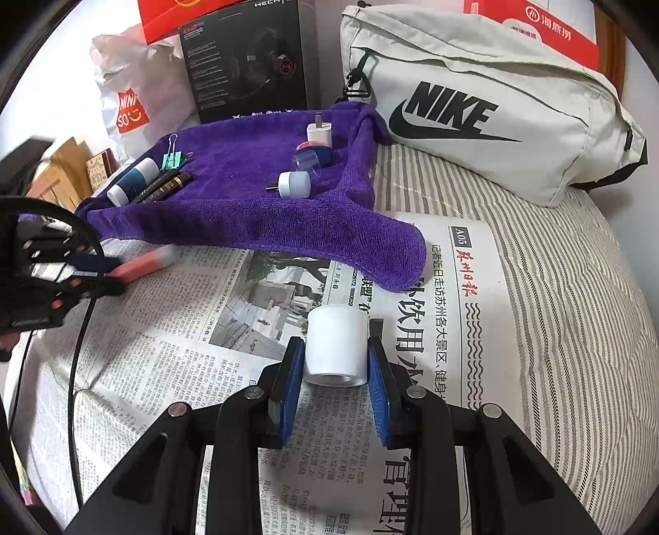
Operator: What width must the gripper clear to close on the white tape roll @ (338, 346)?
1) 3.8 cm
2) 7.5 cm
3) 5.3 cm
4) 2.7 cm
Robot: 4)
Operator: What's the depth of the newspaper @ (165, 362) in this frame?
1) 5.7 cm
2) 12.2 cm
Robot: 2)
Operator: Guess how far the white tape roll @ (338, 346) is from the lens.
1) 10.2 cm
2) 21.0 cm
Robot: 1)
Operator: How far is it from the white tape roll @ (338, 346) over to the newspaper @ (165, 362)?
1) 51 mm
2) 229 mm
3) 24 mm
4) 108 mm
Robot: 4)
